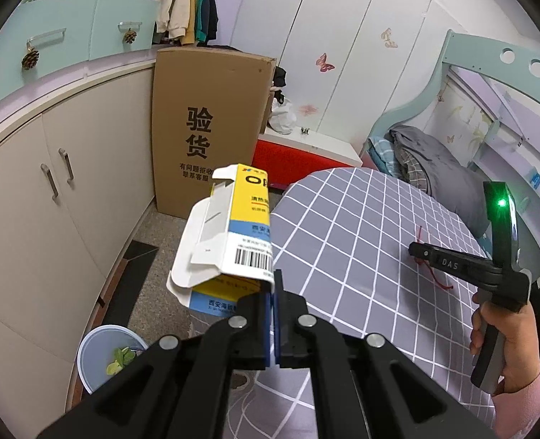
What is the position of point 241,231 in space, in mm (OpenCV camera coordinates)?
(-14, 6, 106)

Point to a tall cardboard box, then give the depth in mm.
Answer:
[206, 126], 760 mm

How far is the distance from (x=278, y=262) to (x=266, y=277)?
9.9cm

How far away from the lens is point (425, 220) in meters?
0.332

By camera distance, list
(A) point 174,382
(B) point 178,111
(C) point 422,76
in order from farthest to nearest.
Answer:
(C) point 422,76 > (B) point 178,111 > (A) point 174,382

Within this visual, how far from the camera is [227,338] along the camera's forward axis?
0.067m

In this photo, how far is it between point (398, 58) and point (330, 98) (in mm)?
602

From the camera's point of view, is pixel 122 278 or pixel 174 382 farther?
pixel 122 278

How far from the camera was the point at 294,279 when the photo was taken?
182 millimetres

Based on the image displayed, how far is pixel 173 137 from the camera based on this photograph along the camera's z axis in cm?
79.1

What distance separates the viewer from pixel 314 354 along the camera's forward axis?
0.201 ft

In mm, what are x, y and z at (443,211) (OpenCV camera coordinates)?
(406, -21, 397)

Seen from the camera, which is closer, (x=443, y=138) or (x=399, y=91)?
(x=399, y=91)

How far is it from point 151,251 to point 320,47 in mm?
1494

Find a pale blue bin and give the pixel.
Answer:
[88, 355]

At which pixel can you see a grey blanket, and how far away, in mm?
(435, 162), 960 mm

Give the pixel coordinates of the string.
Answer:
(431, 273)

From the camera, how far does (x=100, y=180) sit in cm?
54.8

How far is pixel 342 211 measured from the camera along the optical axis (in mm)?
272

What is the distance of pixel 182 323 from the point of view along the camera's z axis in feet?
2.384

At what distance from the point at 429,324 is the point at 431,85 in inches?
66.54
